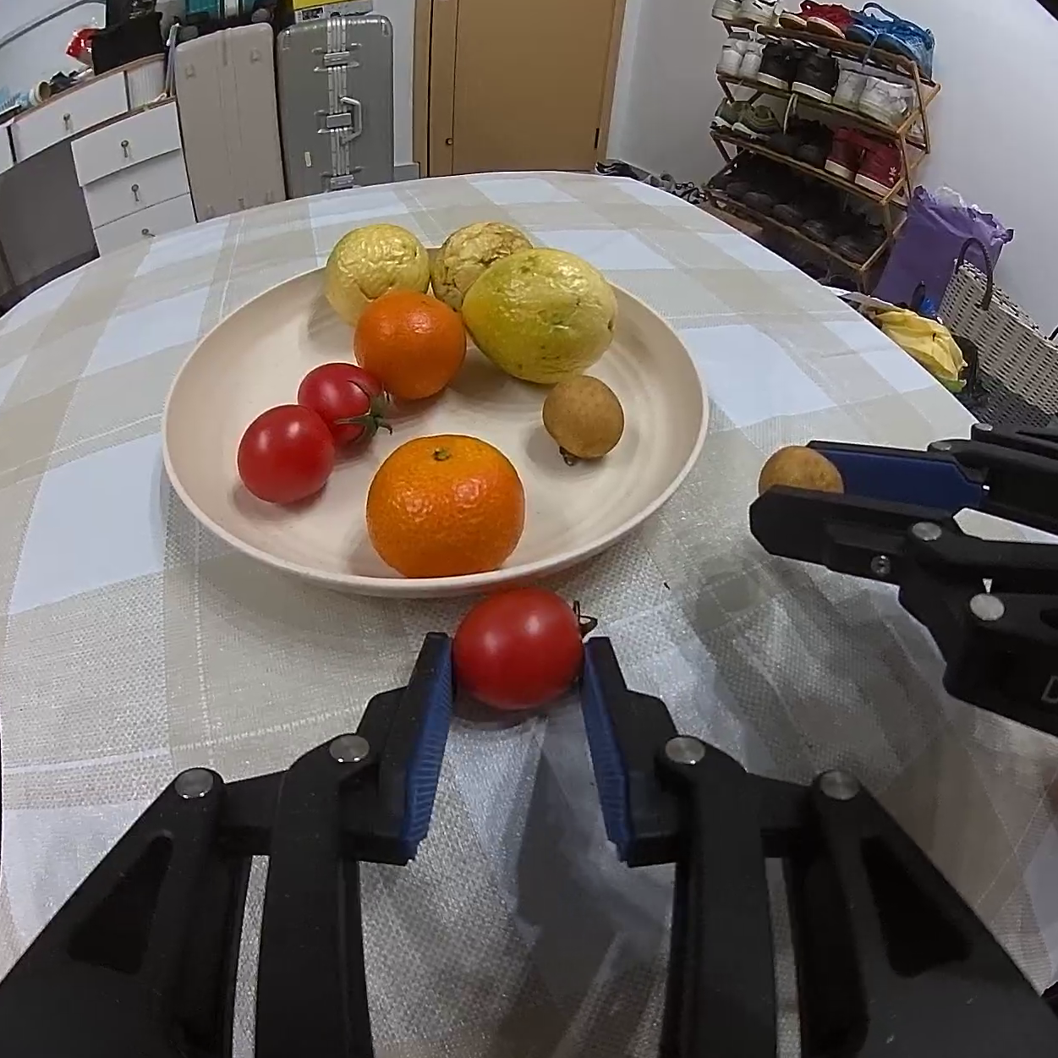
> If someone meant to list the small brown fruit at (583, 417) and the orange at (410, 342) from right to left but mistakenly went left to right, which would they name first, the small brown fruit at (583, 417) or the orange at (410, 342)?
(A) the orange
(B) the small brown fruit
(A)
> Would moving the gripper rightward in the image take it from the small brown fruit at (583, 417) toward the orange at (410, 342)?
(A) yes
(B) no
(B)
